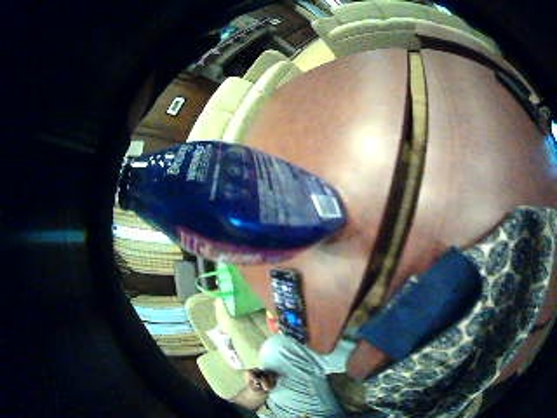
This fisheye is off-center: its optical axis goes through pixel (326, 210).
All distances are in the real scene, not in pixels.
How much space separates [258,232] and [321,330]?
259 millimetres

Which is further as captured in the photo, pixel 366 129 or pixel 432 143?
pixel 366 129

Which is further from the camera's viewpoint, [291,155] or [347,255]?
[291,155]

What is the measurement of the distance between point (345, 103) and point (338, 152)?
4.83 inches

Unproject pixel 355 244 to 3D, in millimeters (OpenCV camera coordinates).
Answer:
(42, 48, 197)

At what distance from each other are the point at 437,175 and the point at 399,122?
100mm

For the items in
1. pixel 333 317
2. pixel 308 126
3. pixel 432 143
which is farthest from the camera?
pixel 308 126

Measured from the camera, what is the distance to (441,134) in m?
0.14

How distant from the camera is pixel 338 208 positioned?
201 millimetres

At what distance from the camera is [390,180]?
0.18 m

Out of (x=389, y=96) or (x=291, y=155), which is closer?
(x=389, y=96)

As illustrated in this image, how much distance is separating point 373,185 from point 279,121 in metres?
0.39

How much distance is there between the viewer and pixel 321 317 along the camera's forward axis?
21.9 centimetres

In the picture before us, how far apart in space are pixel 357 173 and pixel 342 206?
5.6 centimetres

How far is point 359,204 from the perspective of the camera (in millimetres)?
201

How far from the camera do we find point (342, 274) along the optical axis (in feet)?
0.67

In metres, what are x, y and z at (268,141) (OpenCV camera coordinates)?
(-0.184, -0.220, 0.397)

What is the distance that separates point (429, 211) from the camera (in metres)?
0.14

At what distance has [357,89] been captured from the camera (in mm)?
227

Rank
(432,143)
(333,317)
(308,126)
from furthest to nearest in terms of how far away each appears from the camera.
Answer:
(308,126) > (333,317) > (432,143)

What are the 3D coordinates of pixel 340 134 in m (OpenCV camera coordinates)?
(0.025, -0.138, 0.236)

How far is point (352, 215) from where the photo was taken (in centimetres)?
20.5

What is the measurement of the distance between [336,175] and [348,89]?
216 millimetres
